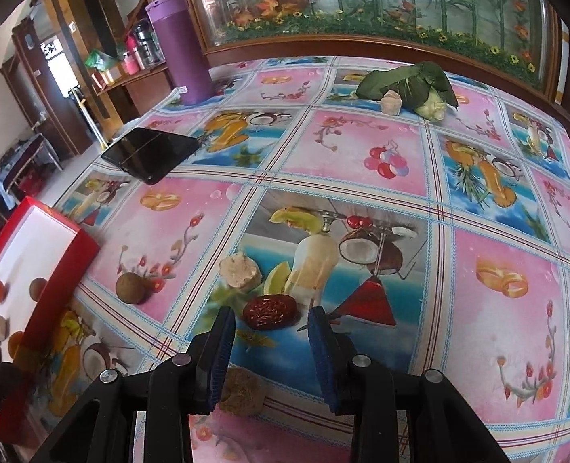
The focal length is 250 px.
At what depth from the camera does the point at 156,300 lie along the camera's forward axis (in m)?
0.148

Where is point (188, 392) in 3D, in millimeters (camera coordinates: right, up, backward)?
(-29, -49, -60)

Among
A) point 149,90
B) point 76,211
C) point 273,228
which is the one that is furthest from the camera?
point 149,90

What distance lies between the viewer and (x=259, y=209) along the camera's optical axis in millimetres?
185

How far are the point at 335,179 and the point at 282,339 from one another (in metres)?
0.130

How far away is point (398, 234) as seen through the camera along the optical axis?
15.5 cm

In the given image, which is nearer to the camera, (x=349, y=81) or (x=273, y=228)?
(x=273, y=228)

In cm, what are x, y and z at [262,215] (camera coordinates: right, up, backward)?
(-1.6, 1.2, -18.1)

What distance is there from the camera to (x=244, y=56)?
103.5 cm

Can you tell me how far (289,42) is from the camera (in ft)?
2.977

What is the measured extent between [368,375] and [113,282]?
0.190m

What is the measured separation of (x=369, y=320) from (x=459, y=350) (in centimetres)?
6.0

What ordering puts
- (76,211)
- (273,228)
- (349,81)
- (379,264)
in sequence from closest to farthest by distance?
(379,264)
(273,228)
(76,211)
(349,81)

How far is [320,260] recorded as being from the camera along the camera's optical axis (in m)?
0.151

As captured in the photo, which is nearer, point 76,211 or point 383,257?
point 383,257

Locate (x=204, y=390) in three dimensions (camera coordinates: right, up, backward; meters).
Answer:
(-0.024, -0.048, -0.061)

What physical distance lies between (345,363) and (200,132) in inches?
11.99

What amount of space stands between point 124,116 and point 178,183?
6.761ft

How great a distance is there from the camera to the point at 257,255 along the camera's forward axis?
0.160m

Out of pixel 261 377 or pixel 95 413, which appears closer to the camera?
pixel 95 413

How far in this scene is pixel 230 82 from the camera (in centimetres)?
41.1

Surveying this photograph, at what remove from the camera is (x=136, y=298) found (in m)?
0.140

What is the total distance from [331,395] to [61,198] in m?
0.418
